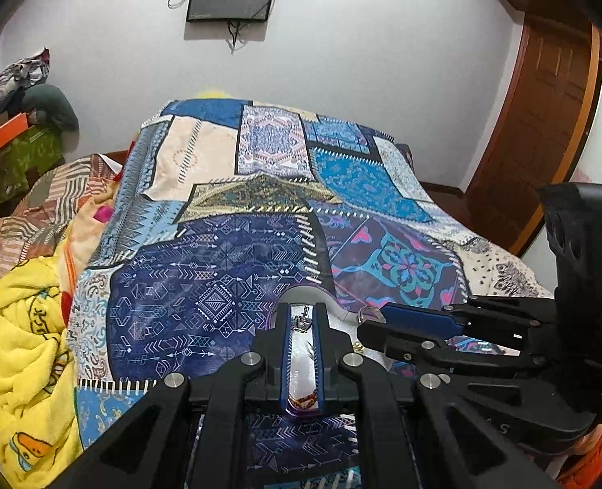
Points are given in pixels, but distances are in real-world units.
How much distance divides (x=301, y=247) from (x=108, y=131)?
4.962 feet

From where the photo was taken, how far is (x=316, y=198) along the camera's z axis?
14.19 inches

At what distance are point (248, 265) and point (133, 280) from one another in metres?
0.113

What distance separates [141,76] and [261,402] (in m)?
1.507

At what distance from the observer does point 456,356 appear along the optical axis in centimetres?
9.2

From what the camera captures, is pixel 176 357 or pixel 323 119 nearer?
pixel 176 357

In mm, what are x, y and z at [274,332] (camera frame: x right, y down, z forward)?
(-11, 36, 98)

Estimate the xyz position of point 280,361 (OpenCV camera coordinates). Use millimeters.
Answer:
(-7, 41, 80)

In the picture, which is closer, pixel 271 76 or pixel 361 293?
pixel 361 293

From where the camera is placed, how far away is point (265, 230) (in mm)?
255

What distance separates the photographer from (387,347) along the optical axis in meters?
0.122

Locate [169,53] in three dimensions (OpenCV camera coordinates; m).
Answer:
(-0.675, -0.985, 0.864)

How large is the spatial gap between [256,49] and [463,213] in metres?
1.962

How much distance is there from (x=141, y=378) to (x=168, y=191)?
299 mm

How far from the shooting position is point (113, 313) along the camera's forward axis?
0.562ft

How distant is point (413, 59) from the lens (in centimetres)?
112.6

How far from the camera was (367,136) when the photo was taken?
710 mm

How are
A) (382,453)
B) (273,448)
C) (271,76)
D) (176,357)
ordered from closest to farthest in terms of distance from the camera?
1. (382,453)
2. (273,448)
3. (176,357)
4. (271,76)

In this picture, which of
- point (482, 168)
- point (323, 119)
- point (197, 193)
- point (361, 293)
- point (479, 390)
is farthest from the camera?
point (482, 168)

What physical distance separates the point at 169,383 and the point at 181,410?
11 millimetres

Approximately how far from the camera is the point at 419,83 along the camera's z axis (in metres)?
1.254

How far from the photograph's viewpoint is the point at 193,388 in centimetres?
6.5

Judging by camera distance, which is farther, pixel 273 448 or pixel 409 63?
pixel 409 63
